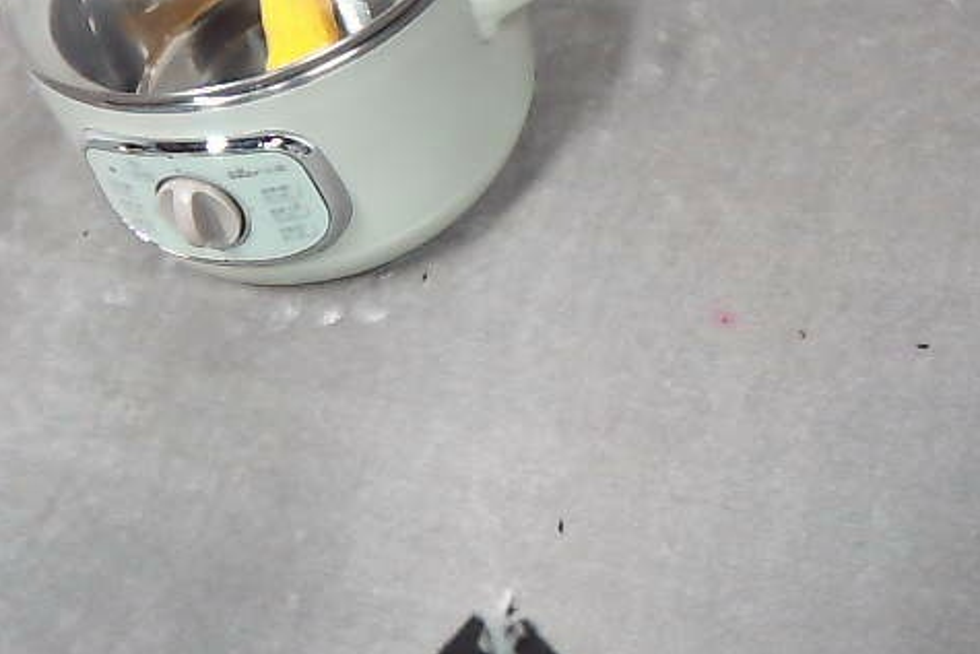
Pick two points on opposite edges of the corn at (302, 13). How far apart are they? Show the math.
True span ≈ 3.9 cm
Edge pixels: (260, 19), (334, 10)
Apparent span = √((334 - 260)² + (19 - 10)²) = 75 px
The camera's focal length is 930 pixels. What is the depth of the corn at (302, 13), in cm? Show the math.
Distance = focal length · true span / apparent span = 930 · 3.9 / 75 = 48.4 cm
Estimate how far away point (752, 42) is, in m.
0.526
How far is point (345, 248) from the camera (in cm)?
45.2
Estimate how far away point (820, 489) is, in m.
0.399
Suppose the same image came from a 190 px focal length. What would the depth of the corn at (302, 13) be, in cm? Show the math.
Distance = focal length · true span / apparent span = 190 · 3.9 / 75 = 9.9 cm
